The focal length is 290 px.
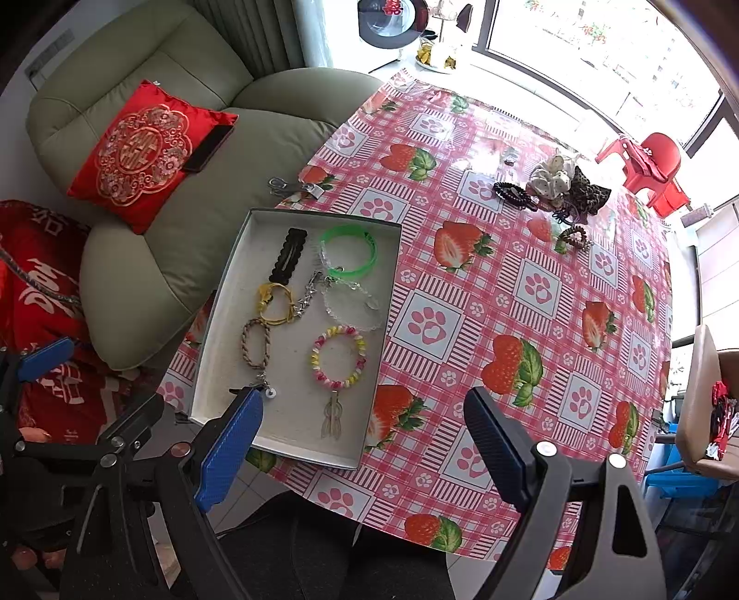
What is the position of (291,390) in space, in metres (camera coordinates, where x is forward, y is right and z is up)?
(0.319, -0.082, -0.088)

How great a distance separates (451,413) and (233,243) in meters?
0.50

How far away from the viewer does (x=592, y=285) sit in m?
0.35

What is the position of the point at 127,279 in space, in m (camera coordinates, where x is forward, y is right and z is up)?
(0.474, -0.525, 0.081)

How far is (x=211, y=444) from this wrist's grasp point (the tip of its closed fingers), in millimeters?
72

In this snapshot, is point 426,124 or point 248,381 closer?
point 248,381

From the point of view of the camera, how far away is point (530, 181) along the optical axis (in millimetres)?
393

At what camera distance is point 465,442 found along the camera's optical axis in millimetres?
299

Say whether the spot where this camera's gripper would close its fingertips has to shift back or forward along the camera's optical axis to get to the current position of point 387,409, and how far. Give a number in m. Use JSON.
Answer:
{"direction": "forward", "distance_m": 0.185}

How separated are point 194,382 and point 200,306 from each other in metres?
0.29

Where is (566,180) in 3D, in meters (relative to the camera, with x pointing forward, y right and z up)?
(0.353, 0.350, 0.231)

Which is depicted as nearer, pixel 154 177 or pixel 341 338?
pixel 341 338

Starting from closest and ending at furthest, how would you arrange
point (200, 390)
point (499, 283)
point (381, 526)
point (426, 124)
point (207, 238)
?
point (381, 526) → point (200, 390) → point (499, 283) → point (426, 124) → point (207, 238)

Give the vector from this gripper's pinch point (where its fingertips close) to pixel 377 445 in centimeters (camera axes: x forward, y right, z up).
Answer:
(17.5, 1.6, -11.4)

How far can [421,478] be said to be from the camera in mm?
291

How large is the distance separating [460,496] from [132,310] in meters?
0.67

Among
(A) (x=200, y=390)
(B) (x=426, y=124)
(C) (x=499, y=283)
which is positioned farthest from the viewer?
(B) (x=426, y=124)

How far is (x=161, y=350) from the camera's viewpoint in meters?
0.51

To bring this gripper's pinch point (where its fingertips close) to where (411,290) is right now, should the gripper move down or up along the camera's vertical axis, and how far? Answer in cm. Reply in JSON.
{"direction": "up", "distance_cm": 6.8}

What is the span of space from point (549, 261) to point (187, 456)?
0.46 metres

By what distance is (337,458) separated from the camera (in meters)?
0.30

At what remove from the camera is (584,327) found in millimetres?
328

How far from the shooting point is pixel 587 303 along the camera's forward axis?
338 mm

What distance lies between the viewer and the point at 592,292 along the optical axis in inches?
13.48

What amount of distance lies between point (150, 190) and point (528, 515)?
0.83 metres

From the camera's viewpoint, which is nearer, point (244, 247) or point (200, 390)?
point (200, 390)

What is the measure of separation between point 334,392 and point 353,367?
37 mm
